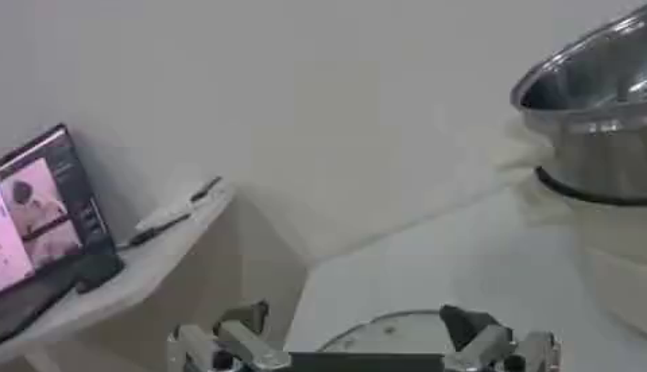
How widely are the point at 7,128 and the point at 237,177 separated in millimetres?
496

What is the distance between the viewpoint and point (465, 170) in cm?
75.3

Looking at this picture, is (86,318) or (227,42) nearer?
(86,318)

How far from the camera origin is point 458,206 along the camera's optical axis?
770mm

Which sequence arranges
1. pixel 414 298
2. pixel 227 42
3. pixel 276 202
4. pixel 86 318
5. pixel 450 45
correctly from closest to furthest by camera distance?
pixel 86 318 → pixel 414 298 → pixel 450 45 → pixel 227 42 → pixel 276 202

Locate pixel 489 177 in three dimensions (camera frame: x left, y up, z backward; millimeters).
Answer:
(-283, 15, -749)

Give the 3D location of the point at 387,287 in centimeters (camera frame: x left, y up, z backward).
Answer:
(-9.6, -15.3, -66.1)

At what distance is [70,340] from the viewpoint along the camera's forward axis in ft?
3.440

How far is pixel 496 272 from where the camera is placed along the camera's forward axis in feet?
1.832

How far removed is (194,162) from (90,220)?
0.222 m

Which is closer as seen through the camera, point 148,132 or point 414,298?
point 414,298

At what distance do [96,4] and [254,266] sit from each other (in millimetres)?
556

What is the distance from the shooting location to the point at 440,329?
1.673 ft

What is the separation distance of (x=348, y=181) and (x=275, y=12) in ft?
1.008

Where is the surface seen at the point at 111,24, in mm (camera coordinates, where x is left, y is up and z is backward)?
(374, 284, -800)

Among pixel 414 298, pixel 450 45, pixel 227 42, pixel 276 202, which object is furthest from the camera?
pixel 276 202

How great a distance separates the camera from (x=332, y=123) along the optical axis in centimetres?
77.4

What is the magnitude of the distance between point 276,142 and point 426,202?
0.289m

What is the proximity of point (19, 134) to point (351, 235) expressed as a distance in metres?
0.703

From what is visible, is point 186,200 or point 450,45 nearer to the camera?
point 450,45

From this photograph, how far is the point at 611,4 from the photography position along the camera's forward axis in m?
0.625

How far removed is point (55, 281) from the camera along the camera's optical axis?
783 millimetres

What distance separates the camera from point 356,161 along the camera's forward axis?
31.05 inches
